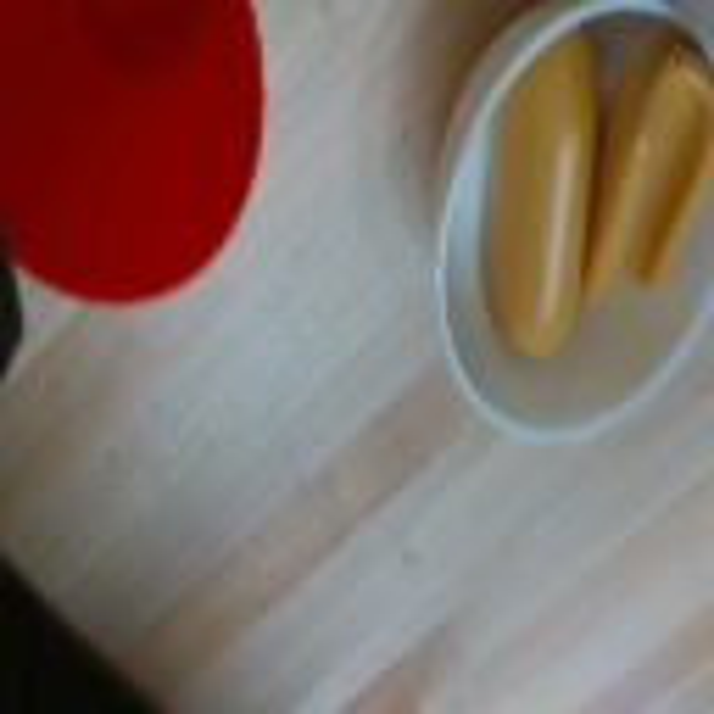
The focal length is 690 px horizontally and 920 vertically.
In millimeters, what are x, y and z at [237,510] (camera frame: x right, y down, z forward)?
(-56, 54, 320)

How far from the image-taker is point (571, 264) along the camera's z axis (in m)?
0.258

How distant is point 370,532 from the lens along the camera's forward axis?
1.110 feet

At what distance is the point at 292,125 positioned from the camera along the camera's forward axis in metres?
0.253

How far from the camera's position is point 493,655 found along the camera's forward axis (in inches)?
15.37

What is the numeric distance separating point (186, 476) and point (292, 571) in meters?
0.068

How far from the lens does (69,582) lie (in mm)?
320

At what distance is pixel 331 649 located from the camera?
14.47 inches

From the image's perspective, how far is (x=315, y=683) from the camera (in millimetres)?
376

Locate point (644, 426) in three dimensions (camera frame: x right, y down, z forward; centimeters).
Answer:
(14.1, 2.6, 34.2)

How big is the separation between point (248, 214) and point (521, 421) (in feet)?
0.397

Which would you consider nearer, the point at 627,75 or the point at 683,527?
the point at 627,75

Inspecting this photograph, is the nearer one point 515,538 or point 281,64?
point 281,64

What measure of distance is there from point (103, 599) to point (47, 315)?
0.115 m

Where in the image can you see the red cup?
(125, 142)

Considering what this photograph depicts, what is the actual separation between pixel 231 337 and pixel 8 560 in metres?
0.130

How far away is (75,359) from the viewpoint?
27.5 centimetres

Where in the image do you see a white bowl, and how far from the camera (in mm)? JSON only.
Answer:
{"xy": [543, 398], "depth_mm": 273}
